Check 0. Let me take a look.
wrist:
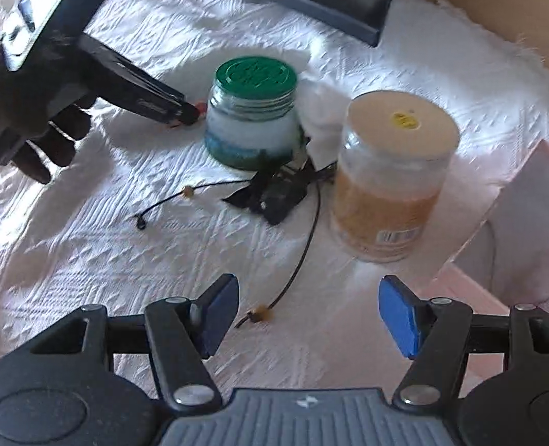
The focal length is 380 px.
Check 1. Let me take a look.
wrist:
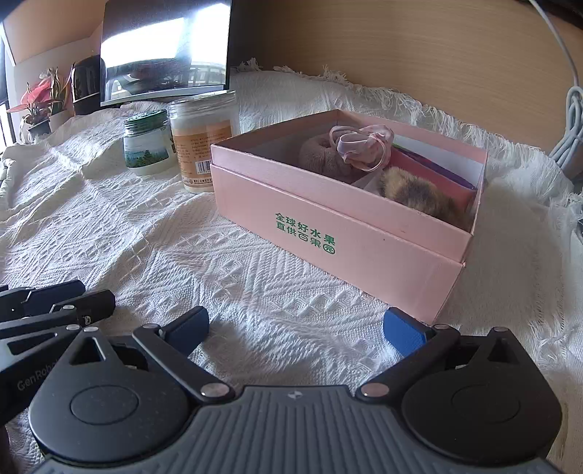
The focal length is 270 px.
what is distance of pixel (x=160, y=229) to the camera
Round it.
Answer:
I'd estimate 9 in.
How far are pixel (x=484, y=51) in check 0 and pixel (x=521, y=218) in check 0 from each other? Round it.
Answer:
Looks like 7 in.
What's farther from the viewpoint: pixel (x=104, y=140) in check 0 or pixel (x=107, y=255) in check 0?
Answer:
Pixel (x=104, y=140) in check 0 lies farther out.
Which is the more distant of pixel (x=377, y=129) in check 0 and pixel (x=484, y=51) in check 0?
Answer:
Probably pixel (x=484, y=51) in check 0.
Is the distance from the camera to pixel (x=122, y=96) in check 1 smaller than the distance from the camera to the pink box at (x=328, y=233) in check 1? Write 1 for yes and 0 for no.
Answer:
0
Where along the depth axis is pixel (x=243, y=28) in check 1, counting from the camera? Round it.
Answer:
Estimated at 17 in.
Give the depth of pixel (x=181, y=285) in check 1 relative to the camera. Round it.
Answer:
7 in.
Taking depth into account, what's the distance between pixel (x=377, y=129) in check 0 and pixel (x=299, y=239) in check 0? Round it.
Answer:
Looks like 4 in.
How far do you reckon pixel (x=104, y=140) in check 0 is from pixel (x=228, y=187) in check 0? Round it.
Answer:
Roughly 5 in.
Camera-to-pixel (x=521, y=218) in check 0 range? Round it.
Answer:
That's 12 in.
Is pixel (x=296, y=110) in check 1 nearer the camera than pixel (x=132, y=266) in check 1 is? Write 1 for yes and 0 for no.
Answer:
0
